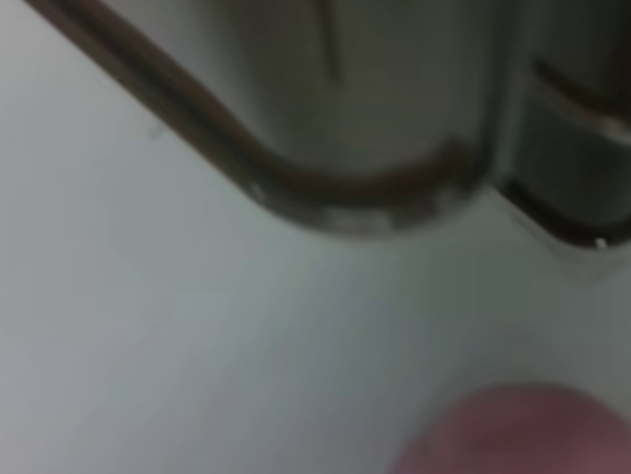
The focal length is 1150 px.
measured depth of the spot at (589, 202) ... 285 mm
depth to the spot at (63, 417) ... 326 mm
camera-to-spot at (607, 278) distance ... 321 mm
